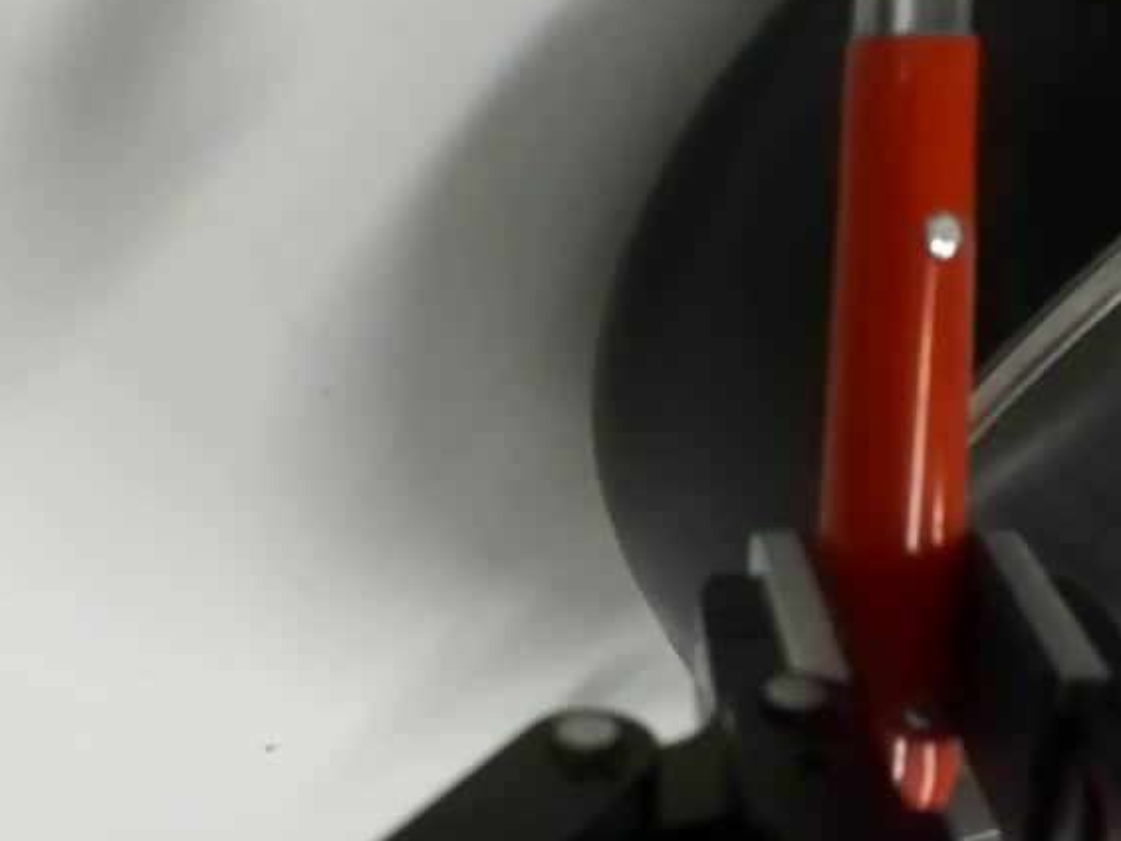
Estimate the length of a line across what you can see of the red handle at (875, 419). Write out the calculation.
Real span ~ 1.5 cm
Edge pixels: (826, 417), (967, 423)
Span in pixels = sqrt((967 - 826)**2 + (423 - 417)**2) = 141 px
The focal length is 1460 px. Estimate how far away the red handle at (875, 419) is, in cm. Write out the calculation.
Depth = focal length * real span / span in pixels = 1460 * 1.5 / 141 = 15.5 cm
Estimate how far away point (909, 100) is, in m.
0.156
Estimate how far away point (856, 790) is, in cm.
11.0
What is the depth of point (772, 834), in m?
0.106
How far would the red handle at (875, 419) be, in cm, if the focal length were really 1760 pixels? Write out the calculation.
Depth = focal length * real span / span in pixels = 1760 * 1.5 / 141 = 18.7 cm
